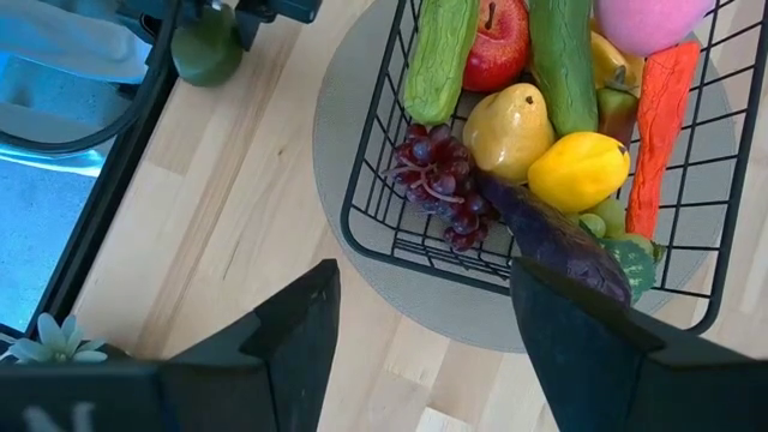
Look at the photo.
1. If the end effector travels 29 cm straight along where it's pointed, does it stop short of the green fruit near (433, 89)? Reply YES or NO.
NO
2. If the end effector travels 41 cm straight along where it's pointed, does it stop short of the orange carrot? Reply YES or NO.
NO
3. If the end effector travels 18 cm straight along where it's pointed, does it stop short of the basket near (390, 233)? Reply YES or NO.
YES
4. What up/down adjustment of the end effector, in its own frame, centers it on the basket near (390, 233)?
Shift 8.3 cm down.
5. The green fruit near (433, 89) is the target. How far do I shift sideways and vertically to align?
About 2.5 cm right and 4.3 cm up.
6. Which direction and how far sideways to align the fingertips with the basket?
About 0.3 cm left, I think.
